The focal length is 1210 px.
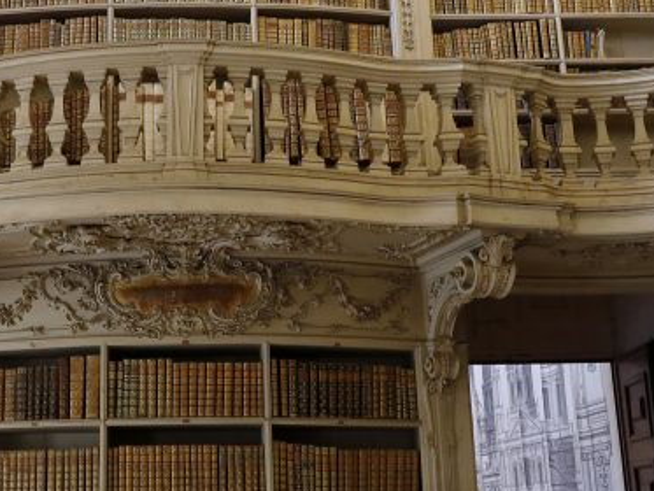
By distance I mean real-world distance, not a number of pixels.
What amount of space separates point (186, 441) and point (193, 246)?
113 centimetres

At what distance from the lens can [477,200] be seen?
5552 mm

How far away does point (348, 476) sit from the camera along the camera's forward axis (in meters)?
6.14

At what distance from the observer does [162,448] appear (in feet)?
19.6

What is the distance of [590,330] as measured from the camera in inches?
319

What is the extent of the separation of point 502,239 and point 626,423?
273 cm

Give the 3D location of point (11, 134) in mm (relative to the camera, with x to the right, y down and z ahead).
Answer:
(-1440, -505, 5380)

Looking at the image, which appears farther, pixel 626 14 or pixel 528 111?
pixel 626 14

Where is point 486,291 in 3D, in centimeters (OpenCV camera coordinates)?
(75, 21, 589)

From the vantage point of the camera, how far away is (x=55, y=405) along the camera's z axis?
5997 mm

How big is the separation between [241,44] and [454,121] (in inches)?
53.5

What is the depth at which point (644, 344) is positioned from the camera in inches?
300

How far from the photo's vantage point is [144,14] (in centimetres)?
672

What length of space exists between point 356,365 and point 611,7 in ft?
8.70

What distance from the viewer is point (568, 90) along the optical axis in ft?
19.9

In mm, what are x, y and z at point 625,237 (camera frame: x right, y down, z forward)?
(1409, -47, 5920)

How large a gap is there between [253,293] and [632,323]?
2937 mm

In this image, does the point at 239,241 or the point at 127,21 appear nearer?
the point at 239,241

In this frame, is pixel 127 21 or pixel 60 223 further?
pixel 127 21

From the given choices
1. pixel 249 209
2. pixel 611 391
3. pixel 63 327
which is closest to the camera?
pixel 249 209

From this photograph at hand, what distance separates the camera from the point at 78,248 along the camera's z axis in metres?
5.73

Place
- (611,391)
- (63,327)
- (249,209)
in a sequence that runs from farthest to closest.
(611,391)
(63,327)
(249,209)

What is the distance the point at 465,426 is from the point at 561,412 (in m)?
4.61
